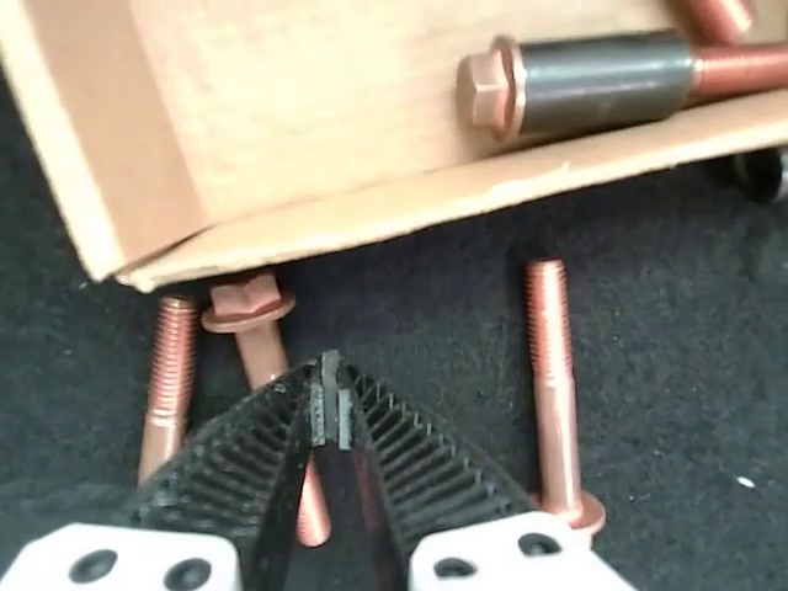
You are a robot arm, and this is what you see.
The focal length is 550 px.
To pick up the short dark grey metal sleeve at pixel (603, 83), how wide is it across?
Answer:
around 1.9 centimeters
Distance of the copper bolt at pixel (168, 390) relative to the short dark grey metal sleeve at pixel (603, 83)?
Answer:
around 12.4 centimeters
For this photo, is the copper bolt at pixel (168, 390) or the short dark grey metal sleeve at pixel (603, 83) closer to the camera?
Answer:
the short dark grey metal sleeve
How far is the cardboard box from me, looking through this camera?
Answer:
around 13.7 centimeters
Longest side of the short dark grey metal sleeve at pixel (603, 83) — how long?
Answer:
around 3.6 centimeters
